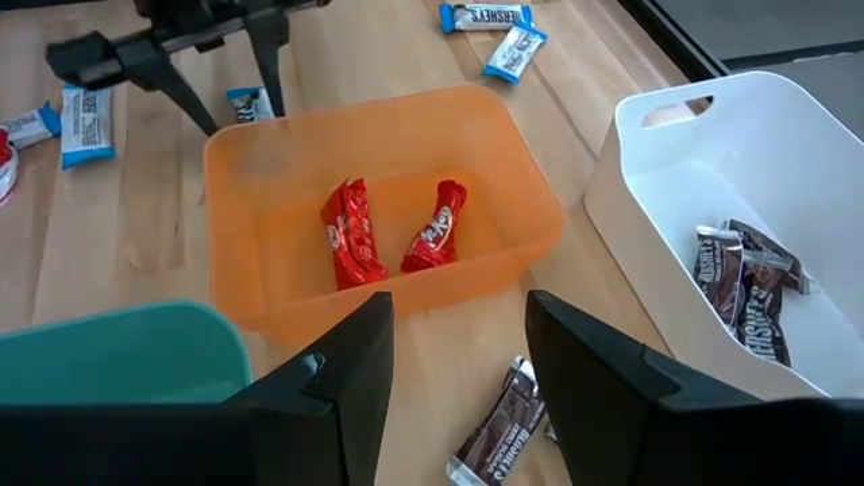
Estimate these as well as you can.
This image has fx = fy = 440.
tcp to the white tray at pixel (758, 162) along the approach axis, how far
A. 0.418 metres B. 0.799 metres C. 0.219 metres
C
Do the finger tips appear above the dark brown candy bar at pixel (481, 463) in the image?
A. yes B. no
A
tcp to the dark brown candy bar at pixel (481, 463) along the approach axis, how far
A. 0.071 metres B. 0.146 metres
A
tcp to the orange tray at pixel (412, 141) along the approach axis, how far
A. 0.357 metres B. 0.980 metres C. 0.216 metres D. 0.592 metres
C
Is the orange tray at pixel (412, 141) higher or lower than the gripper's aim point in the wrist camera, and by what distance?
Up 0.012 metres
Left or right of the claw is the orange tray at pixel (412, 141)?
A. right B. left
B
